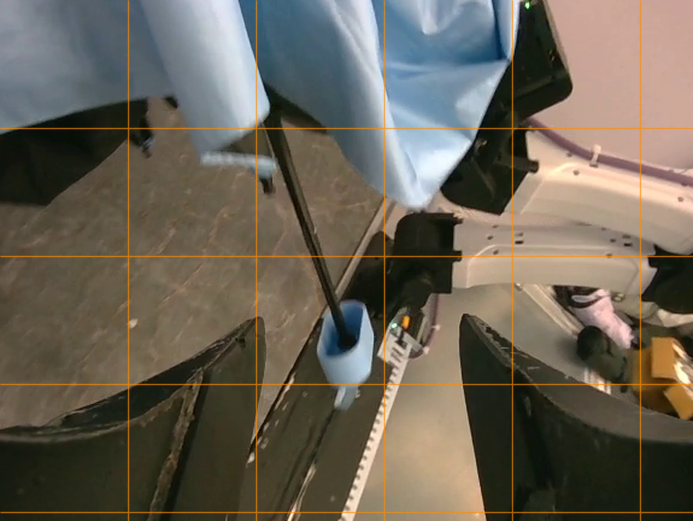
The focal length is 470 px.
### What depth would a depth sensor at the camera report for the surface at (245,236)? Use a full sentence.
Seen from the camera, the surface at (245,236) lies at a depth of 52.8 centimeters.

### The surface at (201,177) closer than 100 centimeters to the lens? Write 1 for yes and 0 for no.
1

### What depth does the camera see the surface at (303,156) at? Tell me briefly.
The depth at the surface at (303,156) is 63.8 centimeters.

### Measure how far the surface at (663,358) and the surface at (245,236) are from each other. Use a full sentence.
The distance from the surface at (663,358) to the surface at (245,236) is 307.0 centimeters.

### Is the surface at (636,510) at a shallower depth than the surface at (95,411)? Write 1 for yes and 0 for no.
1

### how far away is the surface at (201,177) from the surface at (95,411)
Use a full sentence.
The vector from the surface at (95,411) to the surface at (201,177) has a length of 47.6 centimeters.

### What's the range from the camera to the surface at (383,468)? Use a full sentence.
As far as I can tell, the surface at (383,468) is 51.0 centimeters from the camera.

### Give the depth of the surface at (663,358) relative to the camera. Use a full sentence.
Looking through the camera, the surface at (663,358) is about 274.5 centimeters away.

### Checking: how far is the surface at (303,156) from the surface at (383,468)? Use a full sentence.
From the surface at (303,156) to the surface at (383,468) it is 40.1 centimeters.

